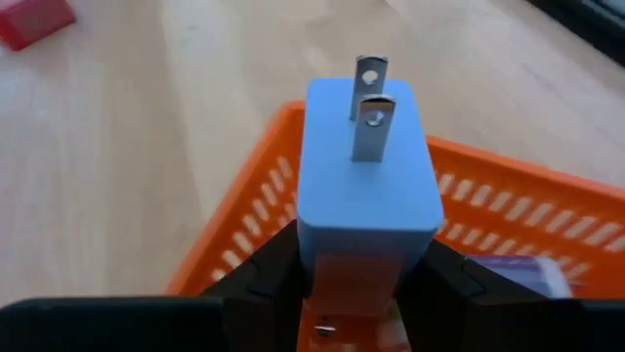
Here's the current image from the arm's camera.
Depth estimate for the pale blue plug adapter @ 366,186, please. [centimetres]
6.4 cm
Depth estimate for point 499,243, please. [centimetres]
13.0 cm
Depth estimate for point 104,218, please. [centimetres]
15.1 cm
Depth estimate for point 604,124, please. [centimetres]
18.7 cm
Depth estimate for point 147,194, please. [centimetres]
15.8 cm
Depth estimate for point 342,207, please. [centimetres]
6.1 cm
